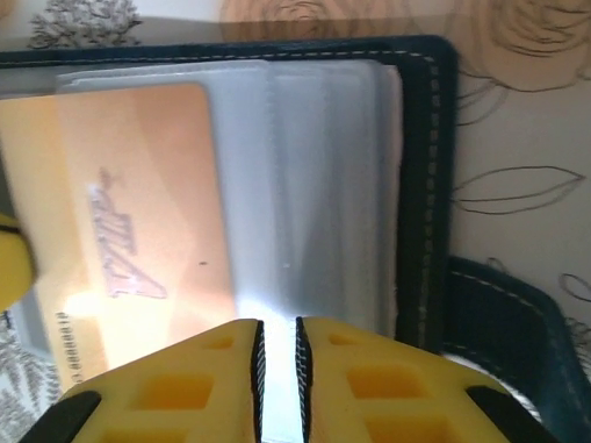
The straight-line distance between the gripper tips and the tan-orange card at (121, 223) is 1.7 inches.
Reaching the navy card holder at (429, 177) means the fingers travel 1.1 inches right, 1.4 inches up and 0.2 inches forward.
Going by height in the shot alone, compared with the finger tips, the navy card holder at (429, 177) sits higher.
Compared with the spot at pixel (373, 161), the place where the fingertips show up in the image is lower.
